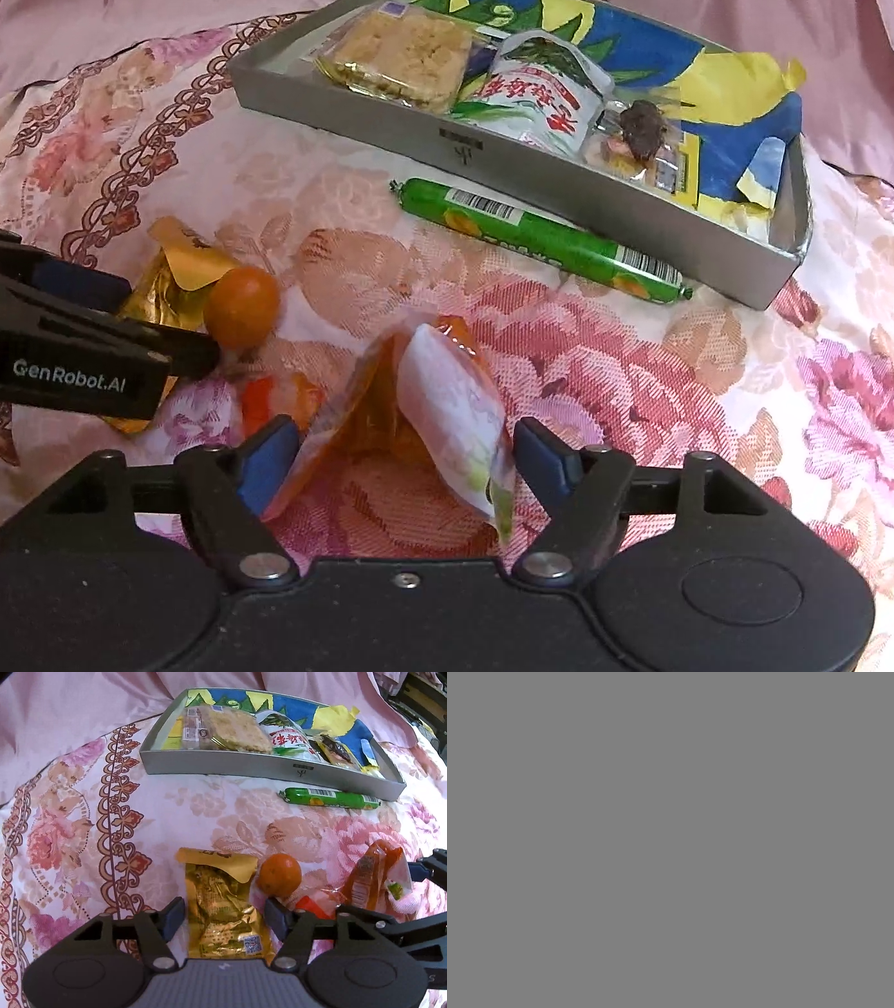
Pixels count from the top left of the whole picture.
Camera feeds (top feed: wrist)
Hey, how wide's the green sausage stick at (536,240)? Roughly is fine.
18 millimetres
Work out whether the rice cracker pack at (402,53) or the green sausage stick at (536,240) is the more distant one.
The rice cracker pack
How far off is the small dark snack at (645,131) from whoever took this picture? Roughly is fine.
223 millimetres
